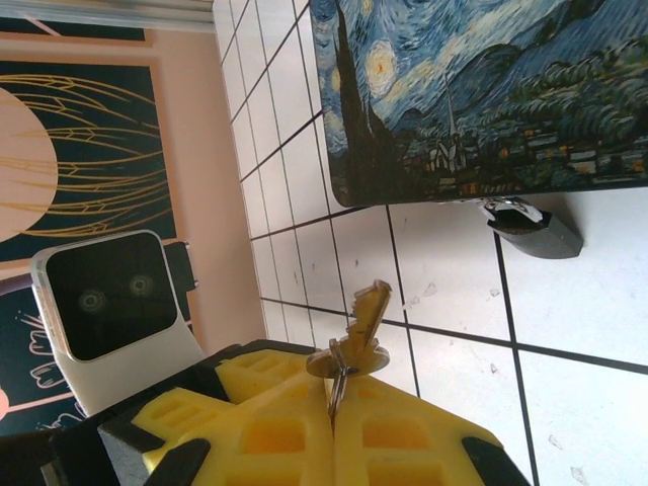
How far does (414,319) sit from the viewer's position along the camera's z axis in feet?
1.00

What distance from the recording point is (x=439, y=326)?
280mm

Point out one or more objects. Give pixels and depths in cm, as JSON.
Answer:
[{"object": "painted box", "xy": [486, 91], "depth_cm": 12.8}, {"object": "padlock", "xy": [532, 231], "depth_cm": 17.2}, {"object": "key", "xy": [368, 310], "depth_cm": 8.7}]

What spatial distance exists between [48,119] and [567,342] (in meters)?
0.74

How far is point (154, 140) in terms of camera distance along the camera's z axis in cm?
68.5

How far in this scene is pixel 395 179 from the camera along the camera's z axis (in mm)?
178

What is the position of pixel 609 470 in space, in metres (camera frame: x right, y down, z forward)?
(0.135, 0.105, 0.187)

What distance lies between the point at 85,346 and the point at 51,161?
62.0 centimetres

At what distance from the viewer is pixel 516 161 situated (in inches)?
4.83

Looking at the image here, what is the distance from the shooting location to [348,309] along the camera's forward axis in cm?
39.9

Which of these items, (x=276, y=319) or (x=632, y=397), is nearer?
(x=632, y=397)

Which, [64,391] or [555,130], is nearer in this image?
[555,130]

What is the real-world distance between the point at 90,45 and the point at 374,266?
63.3 cm

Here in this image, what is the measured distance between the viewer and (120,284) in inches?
5.82

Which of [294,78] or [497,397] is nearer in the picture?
[497,397]

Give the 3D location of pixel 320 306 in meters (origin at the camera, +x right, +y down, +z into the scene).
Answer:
(-0.004, 0.068, 0.460)

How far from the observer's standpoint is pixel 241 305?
729 millimetres

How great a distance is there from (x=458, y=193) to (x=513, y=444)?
176 millimetres
